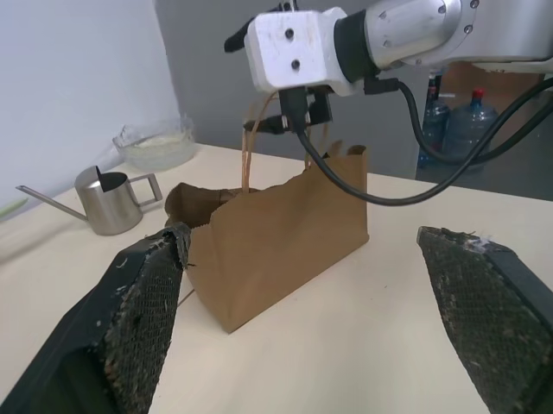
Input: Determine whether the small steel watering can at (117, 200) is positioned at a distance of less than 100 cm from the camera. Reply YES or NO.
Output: YES
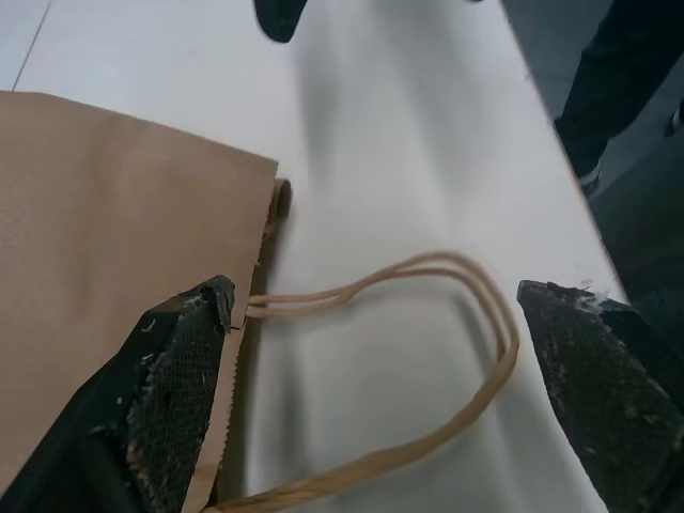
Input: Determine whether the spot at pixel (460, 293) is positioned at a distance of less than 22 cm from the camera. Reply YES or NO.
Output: YES
